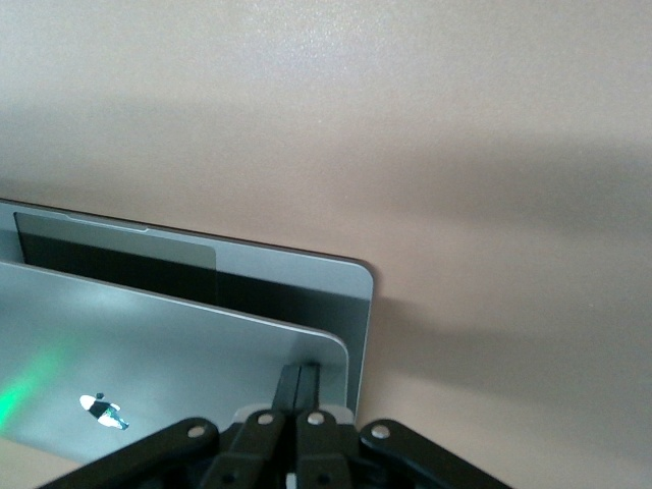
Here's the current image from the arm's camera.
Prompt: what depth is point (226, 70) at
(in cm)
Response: Its depth is about 18.1 centimeters.

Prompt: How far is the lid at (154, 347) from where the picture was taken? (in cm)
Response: 18.8 centimeters or so.

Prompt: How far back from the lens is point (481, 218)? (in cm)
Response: Its depth is about 17.6 centimeters.

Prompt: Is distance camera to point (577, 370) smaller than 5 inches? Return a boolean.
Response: false

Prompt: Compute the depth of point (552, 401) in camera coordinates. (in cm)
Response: Roughly 19.7 centimeters from the viewpoint.

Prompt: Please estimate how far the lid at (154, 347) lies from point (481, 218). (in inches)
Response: My estimate is 6.5 inches.

